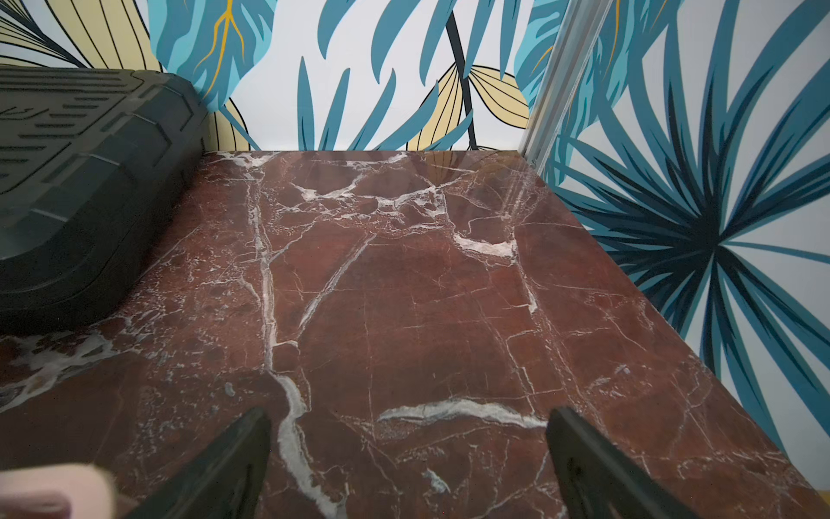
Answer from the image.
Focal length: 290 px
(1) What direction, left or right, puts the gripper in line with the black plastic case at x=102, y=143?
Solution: Left
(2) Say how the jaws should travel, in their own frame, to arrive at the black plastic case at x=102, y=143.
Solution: 224 mm left, 61 mm up, 158 mm forward
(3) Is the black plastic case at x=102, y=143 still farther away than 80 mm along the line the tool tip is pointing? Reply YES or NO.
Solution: YES
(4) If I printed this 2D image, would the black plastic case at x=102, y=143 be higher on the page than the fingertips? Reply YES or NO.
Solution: YES
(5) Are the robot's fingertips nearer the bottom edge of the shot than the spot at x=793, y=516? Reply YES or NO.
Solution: NO
